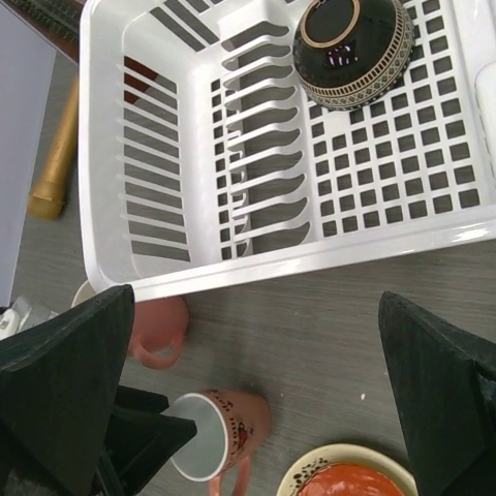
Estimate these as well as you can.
Prompt: Moving the mug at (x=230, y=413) toward the bowl at (x=354, y=33): is that a move to the left or to the right in this view?
Response: right

Prompt: To widen the gripper's gap from the dish rack at (x=287, y=198), is a move to the left or to the right needed?
Response: left

Prompt: in the picture, is the mug down or up relative to the dish rack at (x=287, y=198)?
Response: down

Prompt: In the image, is the dish rack at (x=287, y=198) down or up with respect to the bowl at (x=354, y=33)?
Response: down

